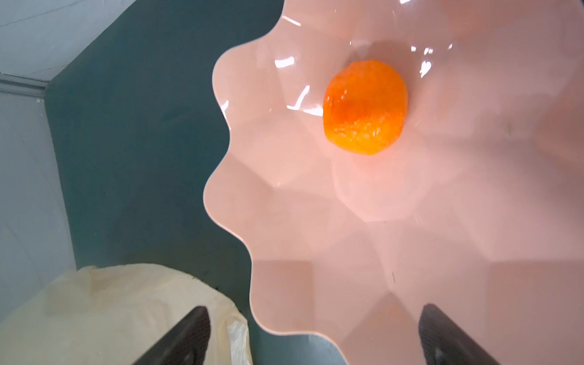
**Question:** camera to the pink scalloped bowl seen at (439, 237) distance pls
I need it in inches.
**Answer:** Roughly 5.7 inches.

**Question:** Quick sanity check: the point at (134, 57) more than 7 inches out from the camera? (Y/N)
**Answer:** Y

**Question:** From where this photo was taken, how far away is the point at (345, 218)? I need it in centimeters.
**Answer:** Roughly 18.9 centimeters from the viewpoint.

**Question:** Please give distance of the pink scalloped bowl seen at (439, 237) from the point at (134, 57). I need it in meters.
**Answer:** Somewhere around 0.448 meters.

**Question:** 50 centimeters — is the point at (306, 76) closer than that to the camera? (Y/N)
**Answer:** Y

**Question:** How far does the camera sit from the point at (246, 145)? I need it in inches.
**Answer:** The point at (246, 145) sits about 8.1 inches away.

